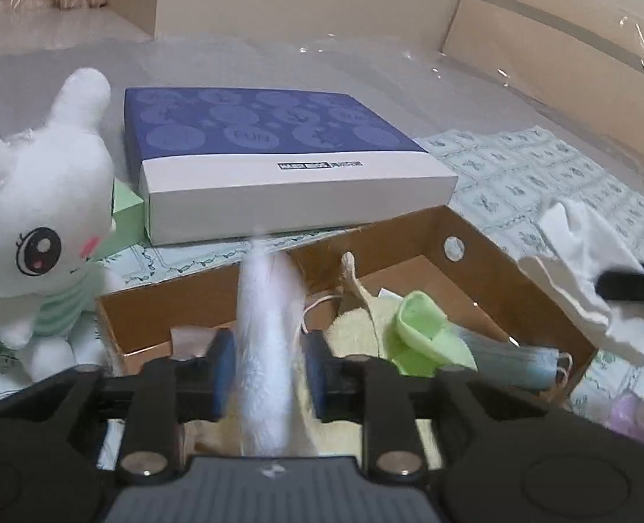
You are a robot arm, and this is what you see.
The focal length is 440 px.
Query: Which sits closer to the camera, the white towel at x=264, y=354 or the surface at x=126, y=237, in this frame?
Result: white towel at x=264, y=354
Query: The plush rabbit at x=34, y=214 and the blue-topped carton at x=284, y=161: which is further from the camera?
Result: blue-topped carton
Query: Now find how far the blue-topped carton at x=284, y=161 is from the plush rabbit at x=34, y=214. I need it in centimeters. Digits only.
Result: 28.0
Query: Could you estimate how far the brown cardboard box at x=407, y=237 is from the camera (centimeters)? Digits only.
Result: 41.6
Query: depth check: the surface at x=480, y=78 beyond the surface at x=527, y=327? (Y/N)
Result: Y.
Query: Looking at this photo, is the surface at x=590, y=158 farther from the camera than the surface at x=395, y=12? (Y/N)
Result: N.
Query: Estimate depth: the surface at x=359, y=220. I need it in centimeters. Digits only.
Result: 46.6
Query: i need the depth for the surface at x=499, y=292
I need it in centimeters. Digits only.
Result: 39.7
